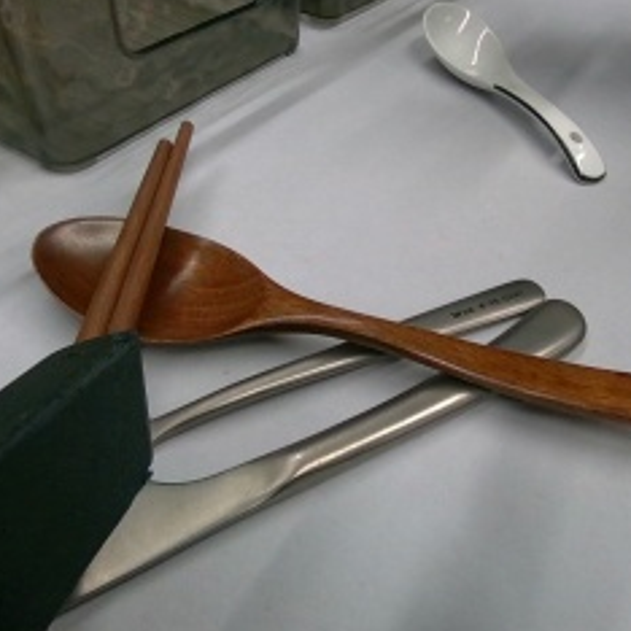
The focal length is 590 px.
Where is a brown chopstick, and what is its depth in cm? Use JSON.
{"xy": [125, 279], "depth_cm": 15.8}
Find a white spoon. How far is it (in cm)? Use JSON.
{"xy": [462, 36], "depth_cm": 30.1}
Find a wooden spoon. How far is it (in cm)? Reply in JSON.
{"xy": [214, 300], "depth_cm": 16.3}
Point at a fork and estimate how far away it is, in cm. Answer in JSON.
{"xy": [497, 306], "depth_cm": 18.9}
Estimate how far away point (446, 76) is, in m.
0.301
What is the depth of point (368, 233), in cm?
21.0
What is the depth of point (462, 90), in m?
0.293
